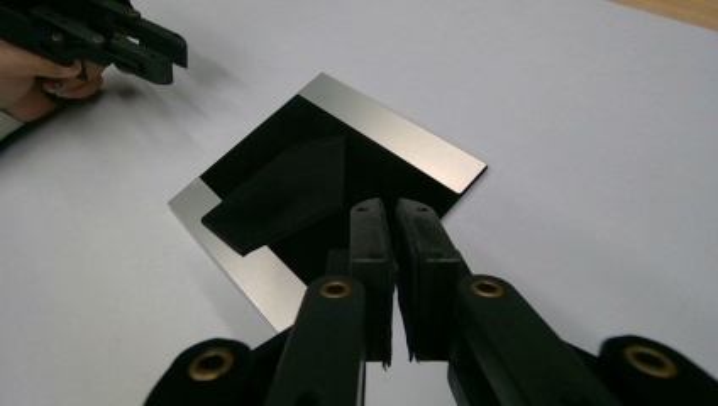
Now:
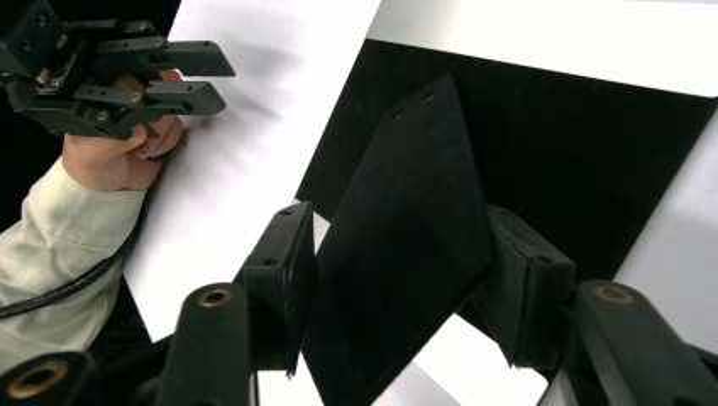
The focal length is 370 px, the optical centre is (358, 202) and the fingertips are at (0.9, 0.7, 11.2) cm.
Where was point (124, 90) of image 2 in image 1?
[86, 29]
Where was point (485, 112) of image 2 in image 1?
[356, 164]
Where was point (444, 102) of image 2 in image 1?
[335, 147]
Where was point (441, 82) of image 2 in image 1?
[337, 138]
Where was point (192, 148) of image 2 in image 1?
[102, 107]
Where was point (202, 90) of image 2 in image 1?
[161, 63]
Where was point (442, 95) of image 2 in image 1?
[335, 145]
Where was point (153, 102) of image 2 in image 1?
[111, 51]
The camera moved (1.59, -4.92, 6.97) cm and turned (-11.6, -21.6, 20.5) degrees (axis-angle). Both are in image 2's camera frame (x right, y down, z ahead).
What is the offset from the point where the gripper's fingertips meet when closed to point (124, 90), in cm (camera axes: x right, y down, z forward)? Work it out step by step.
Match in image 1: (86, 29)
Lens distortion: small
With the camera's turn undone = (86, 29) rotated by (11.6, 21.6, -20.5) degrees = (198, 51)
Parallax in x = 198 − 124 = 74 px
Pixels from centre = 198 − 358 = -160 px
Depth = (focal length × move right − pixels from centre × move ahead) / parallax = (370 × 1.59 − (-160) × 6.97) / 74 = (588.3 − (-1115.2)) / 74 = 1703.5 / 74 = 23.0 cm
Right of the camera ≈ -14.7 cm
Down from the camera ≈ -7.1 cm
From the fingertips = (right, down, depth) − fingertips = (-14.7, -7.1, 23.0) − (0.9, 0.7, 11.2) = (-15.6, -7.8, 11.8) cm
Between the fingers? no
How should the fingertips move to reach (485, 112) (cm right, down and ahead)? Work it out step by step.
Match in image 1: (356, 164)
Lens distortion: small
With the camera's turn undone = (356, 164) rotated by (11.6, 21.6, -20.5) degrees = (473, 58)
Parallax in y = 58 − 112 = -54 px
Pixels from centre = 58 − 202 = -144 px
Depth = (focal length × move down − pixels from centre × move ahead) / parallax = (370 × (-4.92) − (-144) × 6.97) / (-54) = (-1820.4 − (-1003.68)) / (-54) = -816.72 / (-54) = 15.1 cm
Right of the camera = (x − centre x) × depth / focal length = (485 − 358) × 15.1 / 370 = 5.2 cm
Down from the camera = (y − centre y) × depth / focal length = (112 − 202) × 15.1 / 370 = -3.7 cm
From the fingertips = (right, down, depth) − fingertips = (5.2, -3.7, 15.1) − (0.9, 0.7, 11.2) = (4.3, -4.4, 3.9) cm
Between the fingers? no
